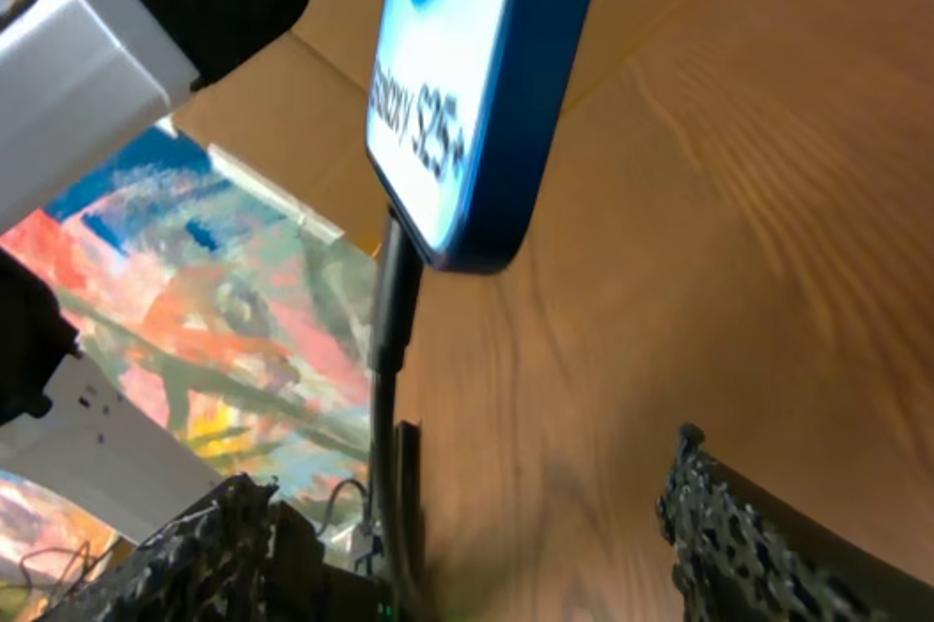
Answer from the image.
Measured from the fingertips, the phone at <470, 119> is 0.07 m away.
